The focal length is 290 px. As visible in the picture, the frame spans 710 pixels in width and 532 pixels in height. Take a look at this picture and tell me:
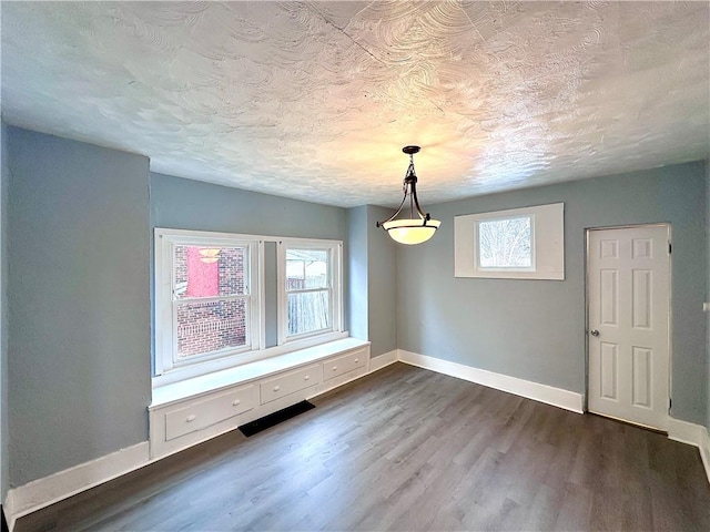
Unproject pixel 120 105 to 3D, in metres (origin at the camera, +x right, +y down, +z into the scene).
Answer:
(-1.30, -0.89, 1.58)

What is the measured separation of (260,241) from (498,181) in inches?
112

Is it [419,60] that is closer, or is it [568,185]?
[419,60]

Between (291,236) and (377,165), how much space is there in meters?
1.73

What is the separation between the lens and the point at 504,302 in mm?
3680

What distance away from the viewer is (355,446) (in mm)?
2564

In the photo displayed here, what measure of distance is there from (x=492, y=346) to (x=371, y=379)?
5.57ft

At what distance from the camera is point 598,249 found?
3.08m

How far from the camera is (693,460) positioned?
2342mm

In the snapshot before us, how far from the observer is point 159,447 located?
2.39 m

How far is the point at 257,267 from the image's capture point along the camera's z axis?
353 centimetres

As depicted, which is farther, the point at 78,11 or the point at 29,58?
the point at 29,58

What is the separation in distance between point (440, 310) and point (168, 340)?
3.46m

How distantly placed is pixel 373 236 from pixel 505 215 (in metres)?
1.81

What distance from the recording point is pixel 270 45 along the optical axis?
1142mm

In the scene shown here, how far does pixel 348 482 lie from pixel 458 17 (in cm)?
276

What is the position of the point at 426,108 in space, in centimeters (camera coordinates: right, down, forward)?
(41, -90, 162)

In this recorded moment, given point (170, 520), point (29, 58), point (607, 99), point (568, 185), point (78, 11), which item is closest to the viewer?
point (78, 11)

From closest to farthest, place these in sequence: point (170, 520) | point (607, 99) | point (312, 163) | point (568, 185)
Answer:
point (607, 99)
point (170, 520)
point (312, 163)
point (568, 185)

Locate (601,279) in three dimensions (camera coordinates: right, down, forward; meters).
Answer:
(2.64, 0.15, 3.05)

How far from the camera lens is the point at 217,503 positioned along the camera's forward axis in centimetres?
194

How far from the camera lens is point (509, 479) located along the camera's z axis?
7.09 ft

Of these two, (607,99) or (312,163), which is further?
(312,163)
